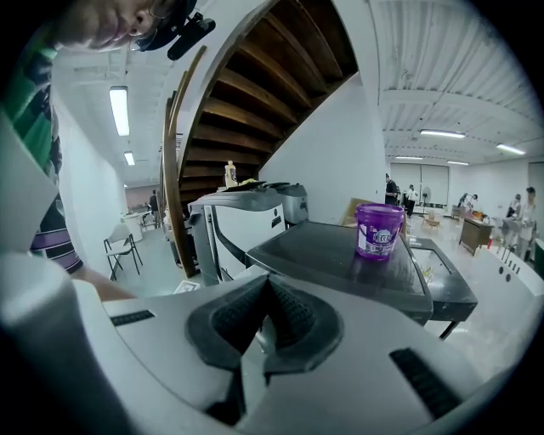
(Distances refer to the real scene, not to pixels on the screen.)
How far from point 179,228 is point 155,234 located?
10.555ft

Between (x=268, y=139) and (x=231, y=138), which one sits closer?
(x=231, y=138)

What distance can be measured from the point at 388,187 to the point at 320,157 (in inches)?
116.04

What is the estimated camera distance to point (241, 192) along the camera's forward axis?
2.564ft

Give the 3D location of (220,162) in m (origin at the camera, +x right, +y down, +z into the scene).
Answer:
(-0.677, -0.701, 1.614)

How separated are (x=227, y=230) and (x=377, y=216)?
28.62 inches

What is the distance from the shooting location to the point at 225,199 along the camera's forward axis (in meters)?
0.756

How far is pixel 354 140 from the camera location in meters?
1.240

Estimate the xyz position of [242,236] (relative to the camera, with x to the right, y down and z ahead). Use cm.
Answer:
(-16.0, 13.0, 72.6)

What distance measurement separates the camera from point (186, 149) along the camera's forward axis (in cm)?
107.9

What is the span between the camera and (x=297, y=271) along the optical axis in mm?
362

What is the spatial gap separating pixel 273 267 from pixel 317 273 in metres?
0.138

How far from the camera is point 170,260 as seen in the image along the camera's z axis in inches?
77.40

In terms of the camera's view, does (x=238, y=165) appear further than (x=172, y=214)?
Yes

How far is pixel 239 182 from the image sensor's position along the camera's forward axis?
2.210 m

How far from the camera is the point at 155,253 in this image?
7.153 feet

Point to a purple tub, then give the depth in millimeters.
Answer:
(377,228), 331 millimeters

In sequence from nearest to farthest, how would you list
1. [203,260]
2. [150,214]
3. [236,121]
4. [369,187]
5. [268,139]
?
1. [203,260]
2. [236,121]
3. [369,187]
4. [268,139]
5. [150,214]
